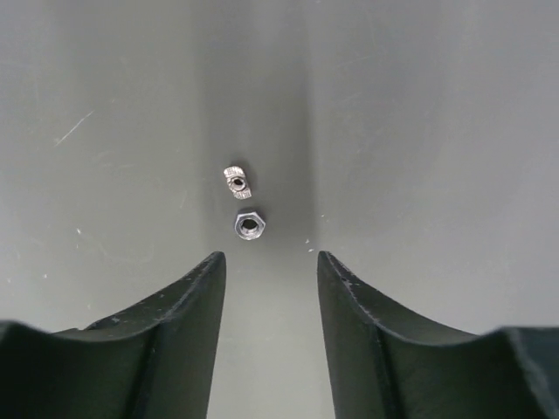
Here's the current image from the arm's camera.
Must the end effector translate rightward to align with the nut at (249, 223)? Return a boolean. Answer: false
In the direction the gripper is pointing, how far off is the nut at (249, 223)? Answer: 1.9 centimetres
